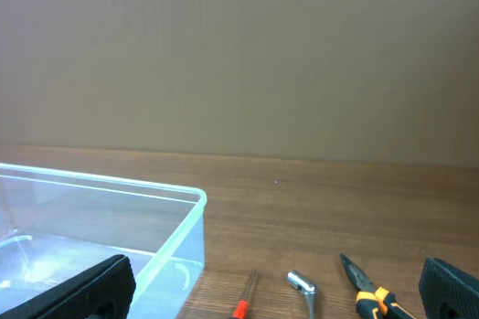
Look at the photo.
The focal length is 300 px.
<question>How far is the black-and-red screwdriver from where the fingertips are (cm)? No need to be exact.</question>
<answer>22 cm</answer>
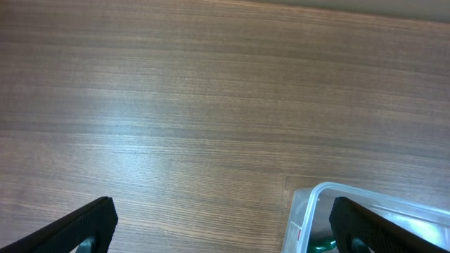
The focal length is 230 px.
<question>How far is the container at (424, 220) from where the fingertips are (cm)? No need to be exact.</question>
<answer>36 cm</answer>
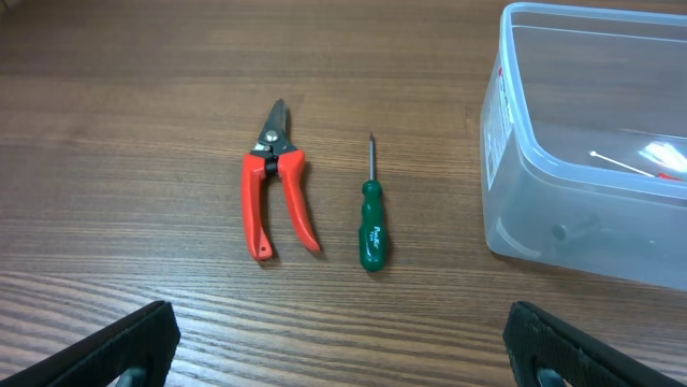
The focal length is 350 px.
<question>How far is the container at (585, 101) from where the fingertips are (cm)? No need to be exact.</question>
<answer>33 cm</answer>
